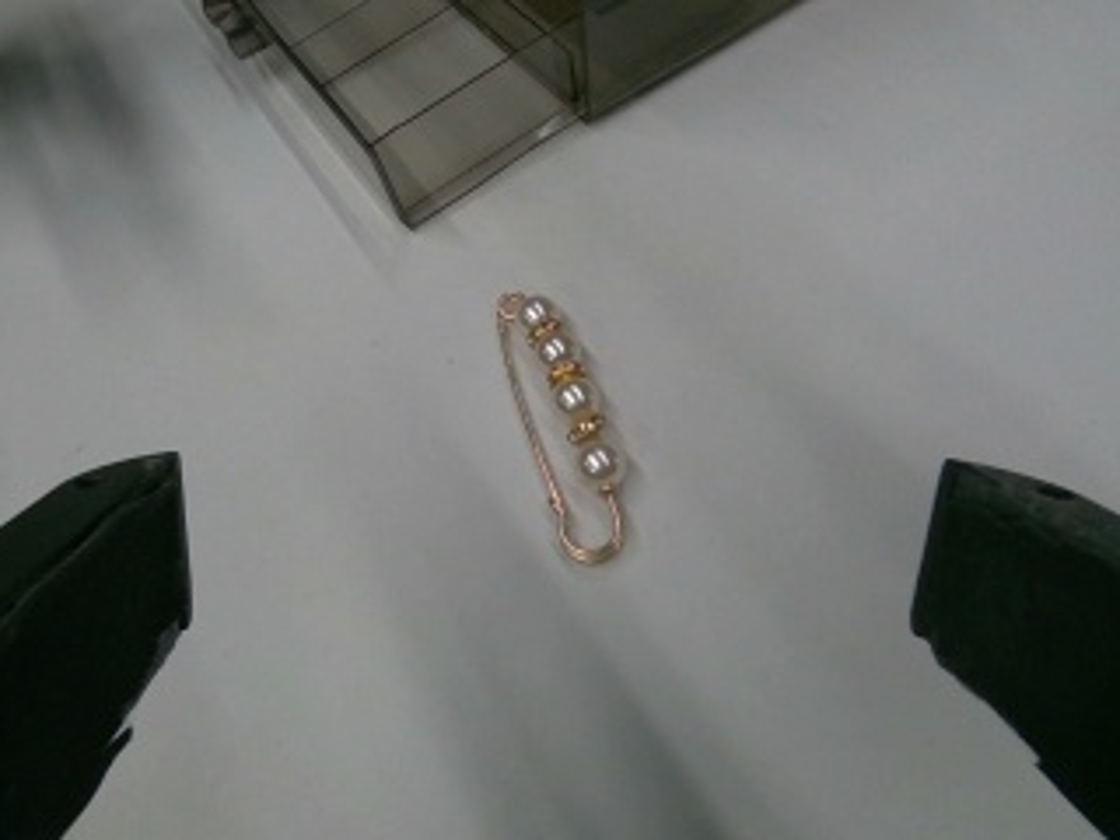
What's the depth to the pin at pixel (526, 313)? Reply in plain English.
The distance between the lens and the pin at pixel (526, 313) is 19.4cm.

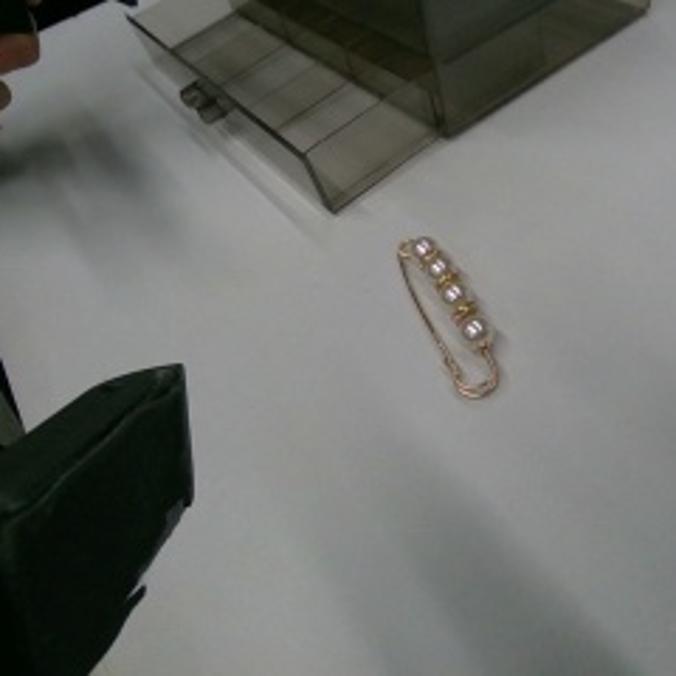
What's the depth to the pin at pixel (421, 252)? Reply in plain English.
The distance between the lens and the pin at pixel (421, 252) is 22.8cm.

